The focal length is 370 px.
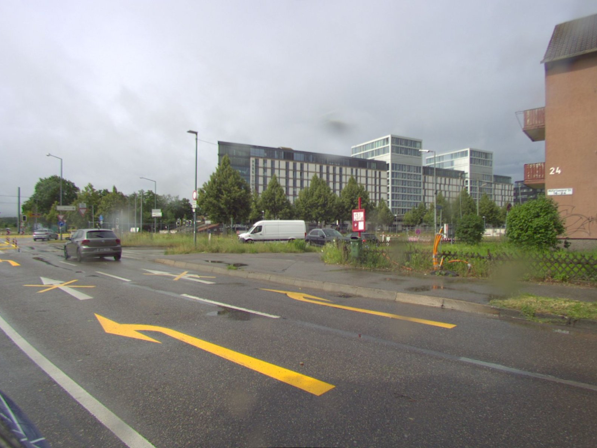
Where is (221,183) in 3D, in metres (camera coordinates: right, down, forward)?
(-13.79, -7.04, 66.47)

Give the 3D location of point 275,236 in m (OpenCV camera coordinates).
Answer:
(-2.30, 1.22, 36.98)

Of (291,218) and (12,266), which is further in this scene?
(291,218)

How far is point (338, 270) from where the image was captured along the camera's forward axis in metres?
13.3

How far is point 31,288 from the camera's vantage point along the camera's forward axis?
966 centimetres

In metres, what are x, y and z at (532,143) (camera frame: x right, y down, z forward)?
(13.91, -4.65, 21.98)

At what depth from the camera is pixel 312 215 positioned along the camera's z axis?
252 ft

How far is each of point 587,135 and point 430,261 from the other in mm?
11942

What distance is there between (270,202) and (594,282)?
216 ft

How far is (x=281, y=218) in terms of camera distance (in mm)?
72487

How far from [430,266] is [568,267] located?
3677 millimetres

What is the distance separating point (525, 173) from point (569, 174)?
236 cm

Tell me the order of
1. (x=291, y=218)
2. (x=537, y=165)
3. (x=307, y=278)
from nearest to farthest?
(x=307, y=278) < (x=537, y=165) < (x=291, y=218)

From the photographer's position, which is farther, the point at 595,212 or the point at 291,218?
the point at 291,218

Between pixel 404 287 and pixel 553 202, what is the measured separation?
871 centimetres

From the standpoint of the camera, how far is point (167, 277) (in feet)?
38.3

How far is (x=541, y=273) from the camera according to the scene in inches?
367

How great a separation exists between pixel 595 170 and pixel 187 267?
721 inches

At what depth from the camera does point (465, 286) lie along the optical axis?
1055cm

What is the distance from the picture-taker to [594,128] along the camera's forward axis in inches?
662

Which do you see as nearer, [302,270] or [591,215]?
[302,270]

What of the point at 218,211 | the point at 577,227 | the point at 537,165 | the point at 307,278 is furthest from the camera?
the point at 218,211

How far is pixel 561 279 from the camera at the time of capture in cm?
900
